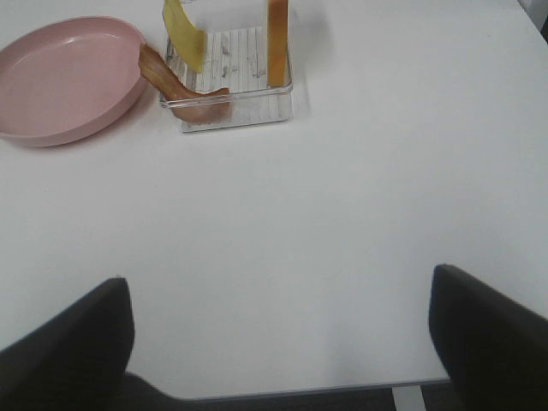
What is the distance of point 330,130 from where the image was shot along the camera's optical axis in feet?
1.42

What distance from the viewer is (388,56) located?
484 millimetres

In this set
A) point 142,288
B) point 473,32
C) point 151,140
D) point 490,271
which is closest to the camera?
point 490,271

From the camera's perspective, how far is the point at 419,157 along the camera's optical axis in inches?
15.74

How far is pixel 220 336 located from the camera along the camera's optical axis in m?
0.33

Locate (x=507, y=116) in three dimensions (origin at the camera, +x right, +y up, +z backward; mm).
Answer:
(224, 72, -416)

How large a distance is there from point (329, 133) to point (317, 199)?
8.1 cm

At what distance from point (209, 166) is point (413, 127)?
204 millimetres

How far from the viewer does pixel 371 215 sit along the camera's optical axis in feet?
1.22

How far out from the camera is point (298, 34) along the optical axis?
1.725 ft

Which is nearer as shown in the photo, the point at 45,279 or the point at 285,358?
the point at 285,358

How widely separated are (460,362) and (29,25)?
0.69m

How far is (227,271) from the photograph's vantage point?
1.173 ft

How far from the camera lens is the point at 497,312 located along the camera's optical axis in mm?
91

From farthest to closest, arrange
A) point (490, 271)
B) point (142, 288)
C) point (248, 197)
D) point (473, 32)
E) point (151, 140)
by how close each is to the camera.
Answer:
point (473, 32) > point (151, 140) > point (248, 197) > point (142, 288) > point (490, 271)

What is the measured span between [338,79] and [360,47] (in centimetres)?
5.8

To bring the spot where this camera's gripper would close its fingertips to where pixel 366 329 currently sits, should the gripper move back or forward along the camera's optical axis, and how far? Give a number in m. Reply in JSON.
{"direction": "forward", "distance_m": 0.198}

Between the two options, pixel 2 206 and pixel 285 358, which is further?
pixel 2 206

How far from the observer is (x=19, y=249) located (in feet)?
1.29

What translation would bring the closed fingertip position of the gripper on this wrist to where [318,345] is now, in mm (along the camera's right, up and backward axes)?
(33, -82, -195)

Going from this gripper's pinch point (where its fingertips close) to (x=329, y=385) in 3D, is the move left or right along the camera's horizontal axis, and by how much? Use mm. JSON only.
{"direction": "right", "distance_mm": 38}

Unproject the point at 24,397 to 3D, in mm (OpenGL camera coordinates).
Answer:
(-40, -33, -69)

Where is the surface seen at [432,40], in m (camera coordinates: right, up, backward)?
(0.180, 0.170, -0.489)

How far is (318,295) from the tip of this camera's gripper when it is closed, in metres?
0.23

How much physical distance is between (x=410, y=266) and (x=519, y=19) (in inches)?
13.45

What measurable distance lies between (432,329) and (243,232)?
0.873 feet

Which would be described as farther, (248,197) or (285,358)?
(248,197)
